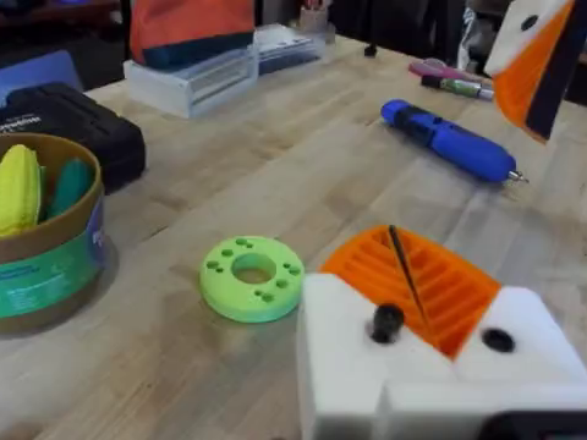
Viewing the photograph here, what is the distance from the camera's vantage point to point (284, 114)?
0.659 meters

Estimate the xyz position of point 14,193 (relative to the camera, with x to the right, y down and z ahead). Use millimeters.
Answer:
(-190, -18, 298)

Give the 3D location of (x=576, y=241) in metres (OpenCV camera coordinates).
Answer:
(0.303, 0.023, 0.484)

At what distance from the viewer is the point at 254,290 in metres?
0.352

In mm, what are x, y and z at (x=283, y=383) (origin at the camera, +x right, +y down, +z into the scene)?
(-7, 115, 312)

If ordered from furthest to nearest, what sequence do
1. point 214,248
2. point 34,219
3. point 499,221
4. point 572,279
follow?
point 499,221 > point 572,279 > point 214,248 > point 34,219

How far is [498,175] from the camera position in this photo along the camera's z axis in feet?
1.768

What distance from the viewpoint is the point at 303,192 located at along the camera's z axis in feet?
1.645

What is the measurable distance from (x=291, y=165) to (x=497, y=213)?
9.56 inches

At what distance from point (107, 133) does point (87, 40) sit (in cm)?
321.7

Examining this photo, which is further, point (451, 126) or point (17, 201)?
point (451, 126)

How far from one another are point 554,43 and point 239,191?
0.328 meters

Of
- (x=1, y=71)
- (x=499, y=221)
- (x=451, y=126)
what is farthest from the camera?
(x=1, y=71)

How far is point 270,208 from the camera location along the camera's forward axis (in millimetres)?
472

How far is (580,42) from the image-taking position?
23.7 cm

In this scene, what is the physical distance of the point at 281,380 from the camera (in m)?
0.313

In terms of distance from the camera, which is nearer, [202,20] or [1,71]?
[202,20]

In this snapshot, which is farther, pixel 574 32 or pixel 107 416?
pixel 107 416

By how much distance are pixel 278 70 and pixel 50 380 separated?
641 millimetres

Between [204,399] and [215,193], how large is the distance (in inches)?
9.40

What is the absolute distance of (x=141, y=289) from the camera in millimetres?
365

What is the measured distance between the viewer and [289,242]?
432 millimetres

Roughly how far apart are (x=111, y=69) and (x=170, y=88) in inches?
98.37
